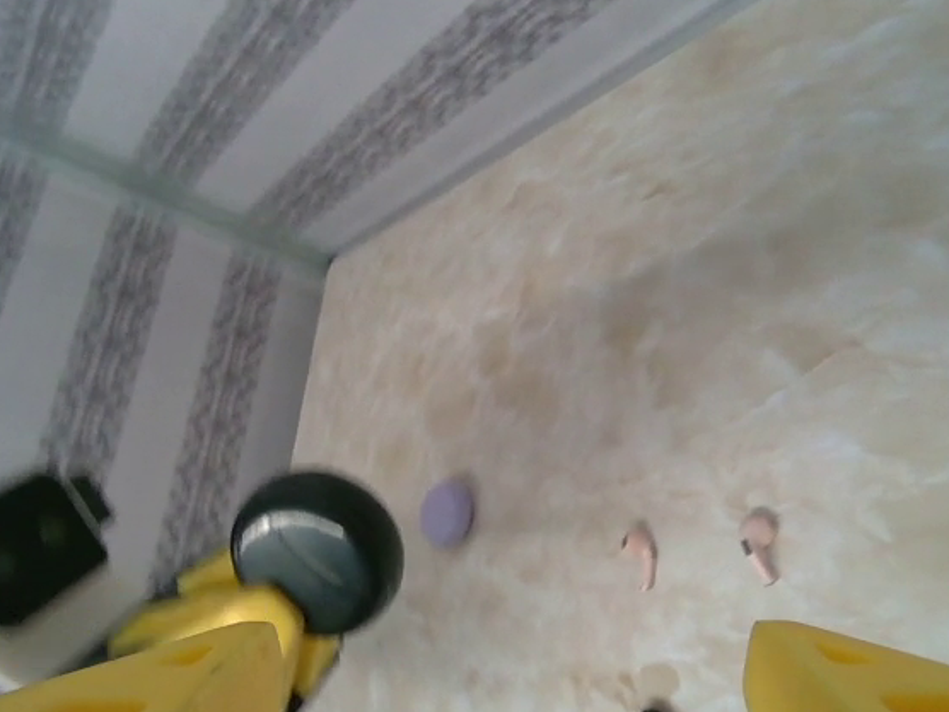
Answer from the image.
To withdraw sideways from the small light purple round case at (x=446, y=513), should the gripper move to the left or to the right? right
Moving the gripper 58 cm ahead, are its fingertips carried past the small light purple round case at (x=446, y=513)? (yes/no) Yes
